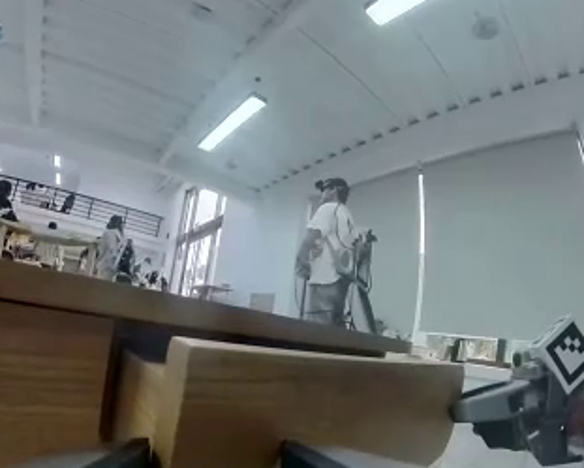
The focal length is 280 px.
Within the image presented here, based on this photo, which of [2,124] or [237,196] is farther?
[237,196]

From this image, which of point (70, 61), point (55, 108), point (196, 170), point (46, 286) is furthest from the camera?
point (196, 170)

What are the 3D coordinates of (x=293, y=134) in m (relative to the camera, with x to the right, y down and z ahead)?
(0.051, -1.318, 3.876)

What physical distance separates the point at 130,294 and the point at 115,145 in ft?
14.988

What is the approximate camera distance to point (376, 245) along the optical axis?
11.913ft

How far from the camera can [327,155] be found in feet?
13.998

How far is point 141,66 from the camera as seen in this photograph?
2.700 m

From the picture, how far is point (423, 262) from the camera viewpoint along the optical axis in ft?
10.383

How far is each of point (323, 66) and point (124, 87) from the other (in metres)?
2.209

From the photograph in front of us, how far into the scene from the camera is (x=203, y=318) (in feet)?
0.475

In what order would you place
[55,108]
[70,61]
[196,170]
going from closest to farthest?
[70,61]
[55,108]
[196,170]

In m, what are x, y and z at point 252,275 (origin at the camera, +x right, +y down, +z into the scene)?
(-0.676, 0.711, 4.920)

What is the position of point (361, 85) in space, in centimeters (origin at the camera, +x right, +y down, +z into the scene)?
(75.4, -154.3, 300.2)

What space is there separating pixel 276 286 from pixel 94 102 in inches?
145.60

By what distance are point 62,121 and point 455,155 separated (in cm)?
501.7

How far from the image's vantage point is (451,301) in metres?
2.816

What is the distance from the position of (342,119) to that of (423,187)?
3.992 ft

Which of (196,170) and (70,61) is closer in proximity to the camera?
(70,61)

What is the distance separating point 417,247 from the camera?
326.8 cm

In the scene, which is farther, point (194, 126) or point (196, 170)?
point (196, 170)

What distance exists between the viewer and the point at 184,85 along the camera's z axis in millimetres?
3034

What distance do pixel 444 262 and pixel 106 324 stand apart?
11.087 ft

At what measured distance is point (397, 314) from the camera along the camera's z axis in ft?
10.278
